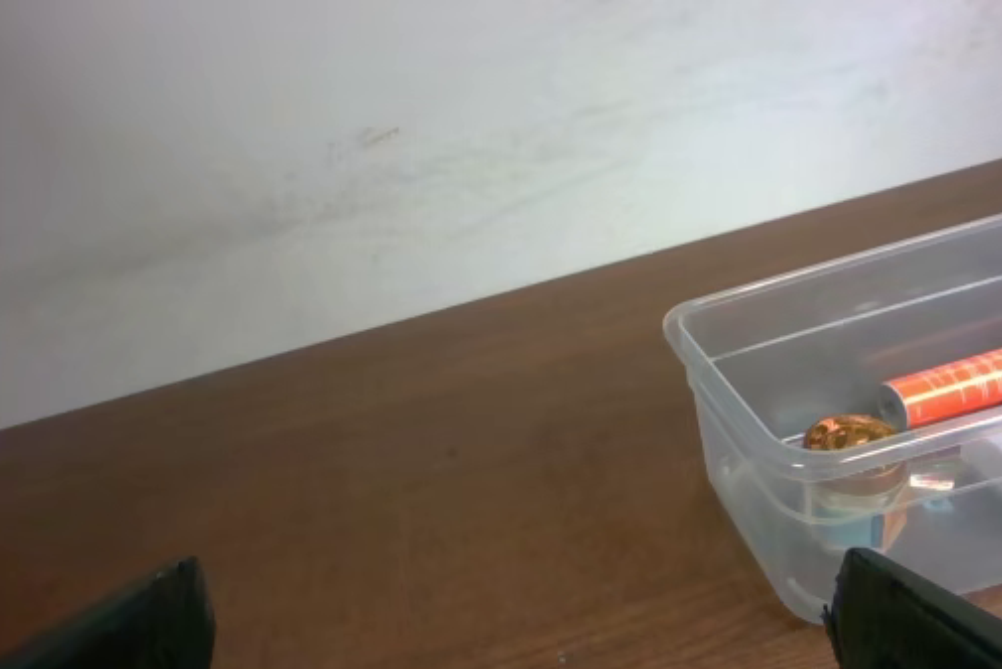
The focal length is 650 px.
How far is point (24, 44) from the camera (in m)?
0.491
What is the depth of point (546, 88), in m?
0.549
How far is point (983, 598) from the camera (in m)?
0.259
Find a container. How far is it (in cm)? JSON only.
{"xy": [792, 344], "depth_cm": 33.0}
